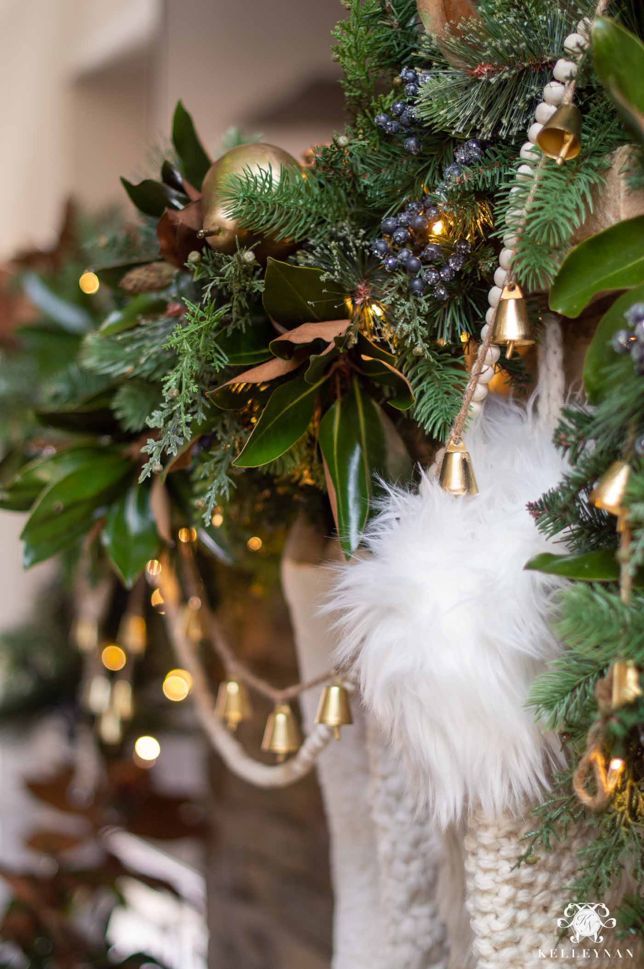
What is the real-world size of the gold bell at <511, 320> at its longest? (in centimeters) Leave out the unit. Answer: 3.9
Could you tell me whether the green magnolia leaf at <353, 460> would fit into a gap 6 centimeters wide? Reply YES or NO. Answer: YES
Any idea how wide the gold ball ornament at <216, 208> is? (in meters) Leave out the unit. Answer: 0.067
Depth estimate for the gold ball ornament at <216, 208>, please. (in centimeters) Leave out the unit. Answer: 55.3
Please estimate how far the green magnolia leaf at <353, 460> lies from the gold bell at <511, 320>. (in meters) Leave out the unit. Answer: 0.123
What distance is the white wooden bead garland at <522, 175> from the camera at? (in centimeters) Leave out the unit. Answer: 49.1
